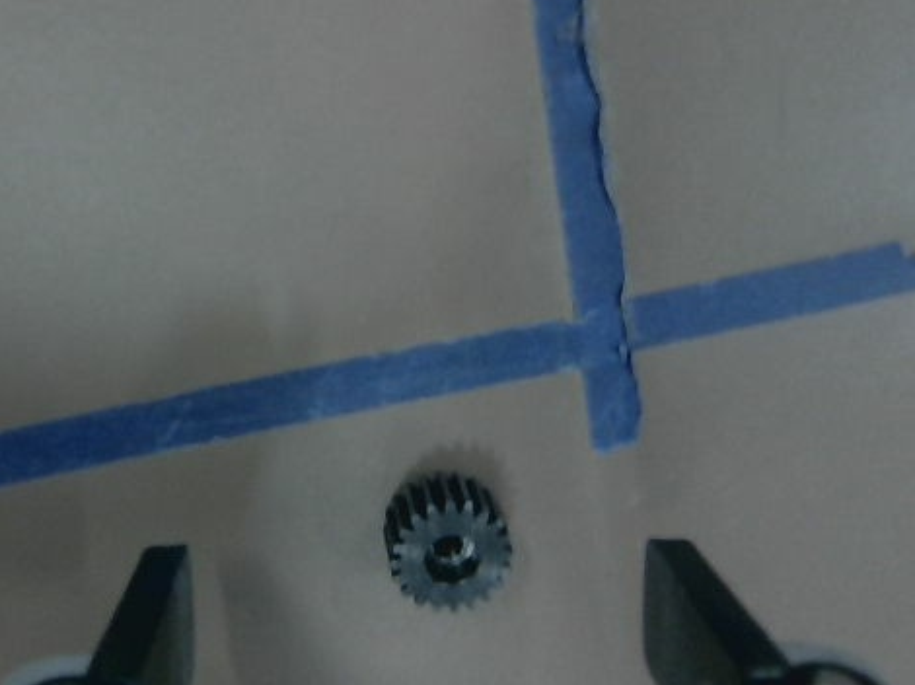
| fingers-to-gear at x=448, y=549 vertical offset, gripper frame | Up 4 millimeters. |
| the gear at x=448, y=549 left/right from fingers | Right 6 millimeters. |
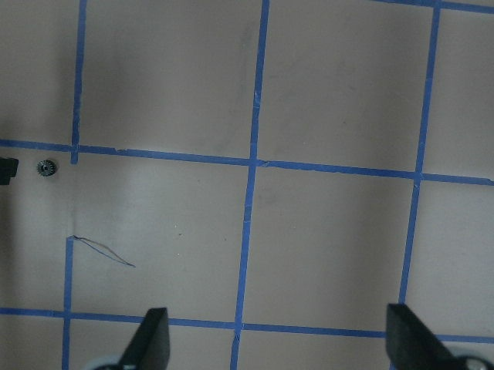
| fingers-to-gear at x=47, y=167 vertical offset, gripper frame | Up 44 millimeters. |
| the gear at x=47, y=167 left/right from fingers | Left 289 millimeters. |
